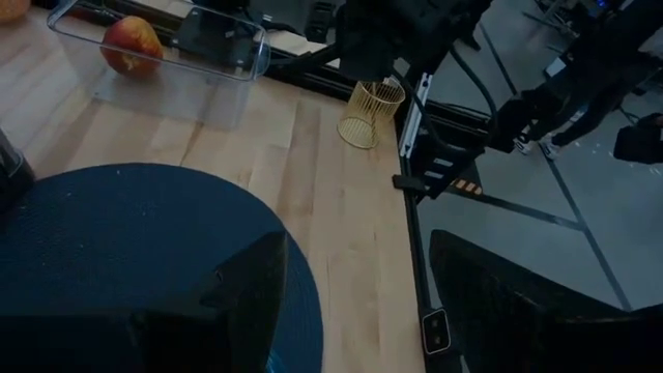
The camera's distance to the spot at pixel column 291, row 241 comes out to forty-three centimetres.
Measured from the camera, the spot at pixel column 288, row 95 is sixty-one centimetres away.
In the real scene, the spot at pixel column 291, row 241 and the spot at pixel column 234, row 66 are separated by thirty-four centimetres, point to point.
